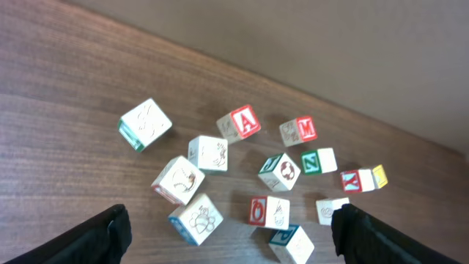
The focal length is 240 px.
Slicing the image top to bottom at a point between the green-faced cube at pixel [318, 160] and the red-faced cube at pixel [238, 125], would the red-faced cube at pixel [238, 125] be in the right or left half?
Left

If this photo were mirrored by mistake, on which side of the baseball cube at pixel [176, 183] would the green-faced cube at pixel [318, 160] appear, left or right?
Left

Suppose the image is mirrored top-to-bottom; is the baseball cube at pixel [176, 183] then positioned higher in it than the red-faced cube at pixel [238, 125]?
Yes

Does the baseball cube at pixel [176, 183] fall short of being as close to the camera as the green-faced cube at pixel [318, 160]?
No

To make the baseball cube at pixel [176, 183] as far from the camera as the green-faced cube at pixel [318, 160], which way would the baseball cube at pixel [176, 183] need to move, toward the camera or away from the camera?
Away from the camera

